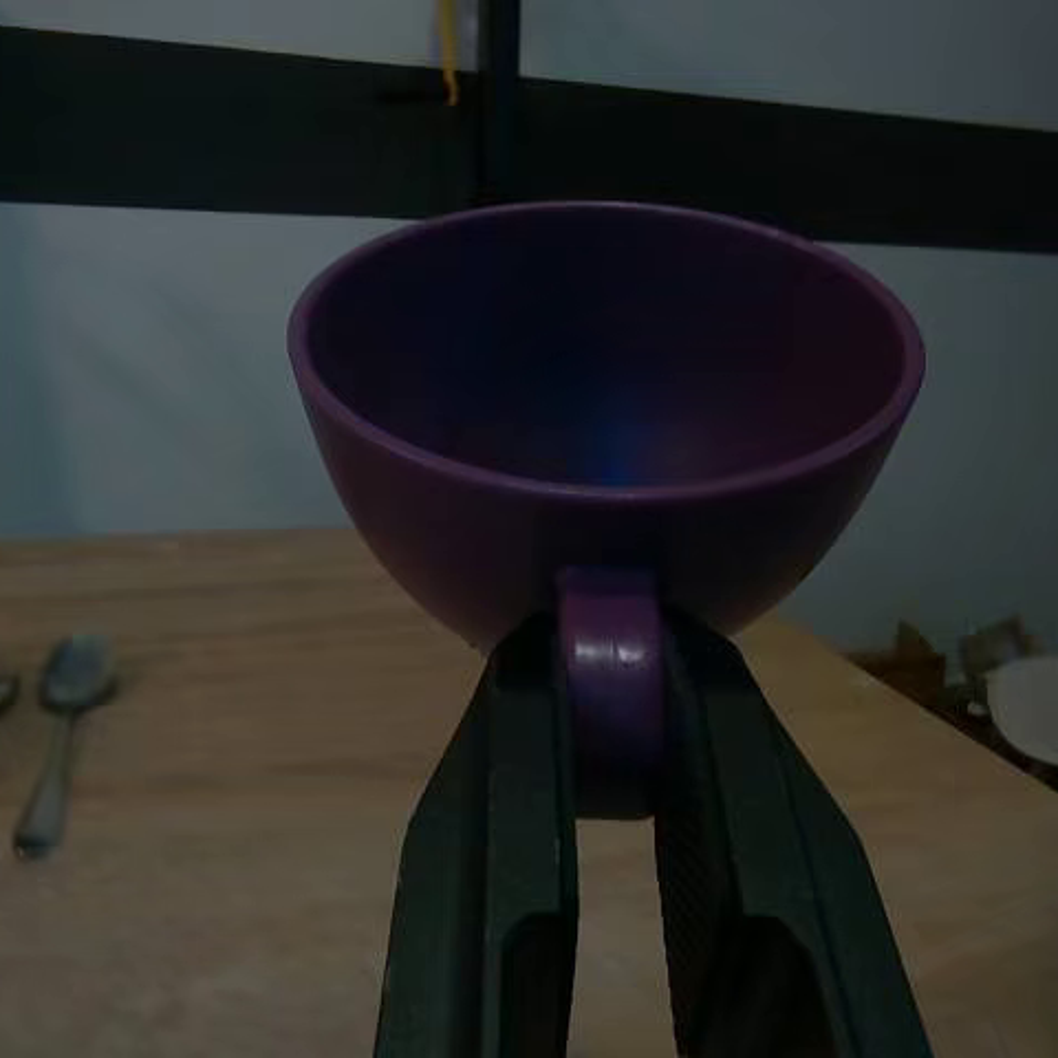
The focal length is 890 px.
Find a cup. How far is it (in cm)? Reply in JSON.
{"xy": [600, 413], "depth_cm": 18.3}
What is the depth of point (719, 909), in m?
0.068
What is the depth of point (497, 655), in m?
0.091
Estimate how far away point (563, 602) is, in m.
0.098
